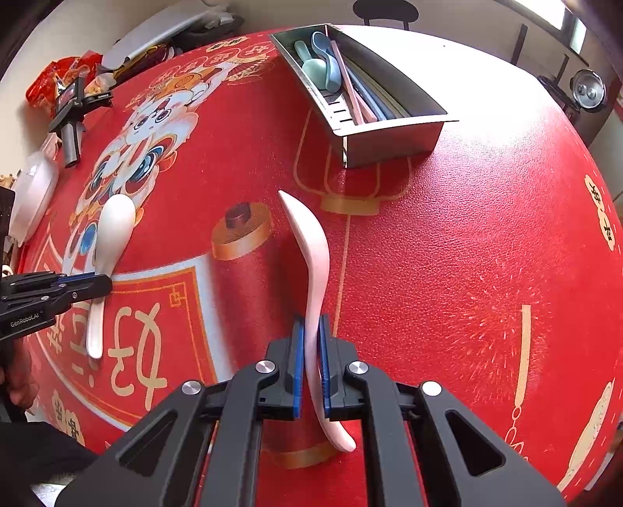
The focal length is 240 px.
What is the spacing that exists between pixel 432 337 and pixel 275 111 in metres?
0.235

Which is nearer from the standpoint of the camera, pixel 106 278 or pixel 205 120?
pixel 106 278

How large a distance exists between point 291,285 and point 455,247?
0.110 metres

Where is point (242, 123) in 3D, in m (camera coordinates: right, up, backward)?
(-0.067, 0.135, -0.205)

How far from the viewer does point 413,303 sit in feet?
0.426

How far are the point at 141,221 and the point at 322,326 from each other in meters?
0.187

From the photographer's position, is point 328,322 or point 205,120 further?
point 205,120

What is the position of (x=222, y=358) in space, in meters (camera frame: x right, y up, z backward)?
(-0.054, -0.061, -0.132)

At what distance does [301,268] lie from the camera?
0.479 feet

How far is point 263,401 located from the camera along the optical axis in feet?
0.223

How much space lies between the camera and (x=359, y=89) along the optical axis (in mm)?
193

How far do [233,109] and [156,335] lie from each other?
9.21 inches

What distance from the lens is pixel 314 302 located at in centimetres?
11.3

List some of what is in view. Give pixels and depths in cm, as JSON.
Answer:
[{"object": "metal tray", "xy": [393, 142], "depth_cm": 14.9}, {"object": "pink spoon", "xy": [311, 249], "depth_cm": 11.6}, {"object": "red cloth", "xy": [447, 253], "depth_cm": 13.7}]

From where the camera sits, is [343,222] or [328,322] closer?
[328,322]

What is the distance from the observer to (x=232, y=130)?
20.3 centimetres

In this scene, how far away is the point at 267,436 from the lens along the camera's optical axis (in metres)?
0.112

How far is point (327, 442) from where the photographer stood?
10.8 cm
